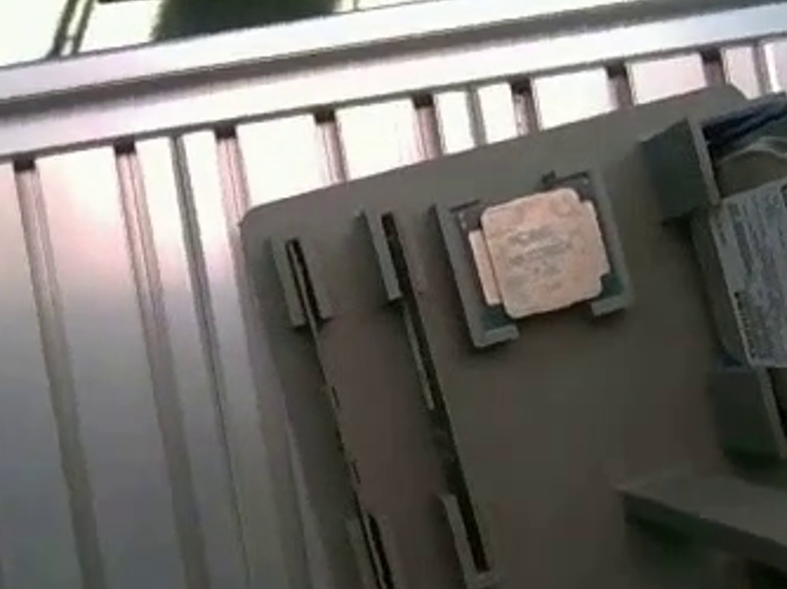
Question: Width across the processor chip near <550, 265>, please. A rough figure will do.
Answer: 43 mm.

